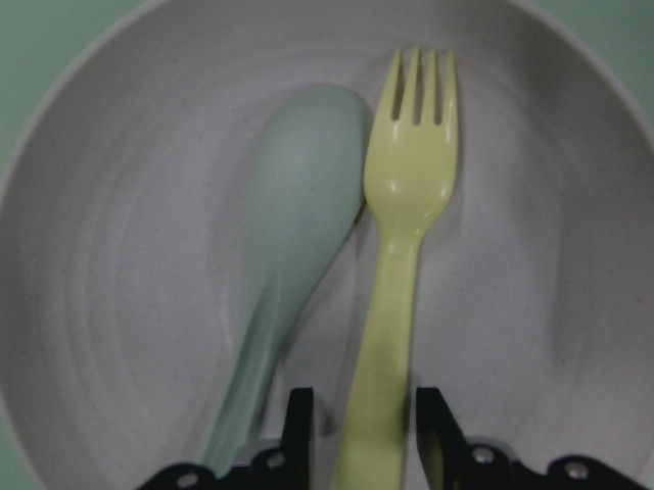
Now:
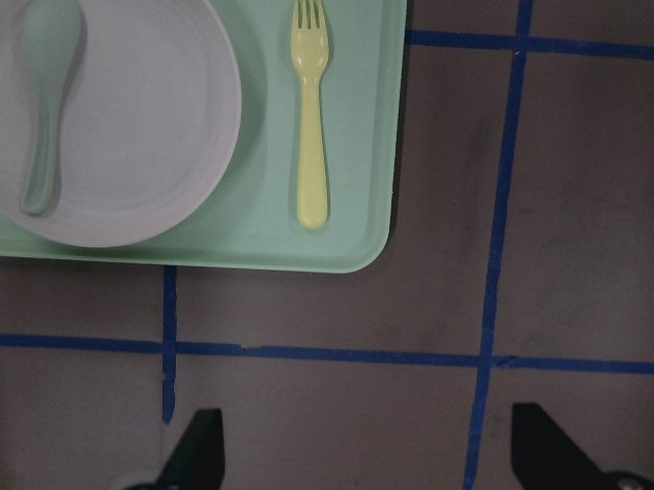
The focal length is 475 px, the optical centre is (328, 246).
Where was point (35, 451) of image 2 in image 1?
out of view
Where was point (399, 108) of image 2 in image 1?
out of view
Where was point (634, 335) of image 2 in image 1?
out of view
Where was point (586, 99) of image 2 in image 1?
out of view
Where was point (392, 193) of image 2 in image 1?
out of view
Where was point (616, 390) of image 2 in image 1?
out of view
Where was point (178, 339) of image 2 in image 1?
out of view
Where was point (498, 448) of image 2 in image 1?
out of view
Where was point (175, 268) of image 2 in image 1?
out of view
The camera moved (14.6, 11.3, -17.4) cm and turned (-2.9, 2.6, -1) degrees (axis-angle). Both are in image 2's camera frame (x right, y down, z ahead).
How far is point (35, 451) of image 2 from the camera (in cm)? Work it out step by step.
Same point in image 1: out of view, so can't triangulate
Depth ~ 37.0 cm
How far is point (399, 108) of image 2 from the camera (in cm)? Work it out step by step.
Same point in image 1: out of view, so can't triangulate
Depth ~ 33.8 cm
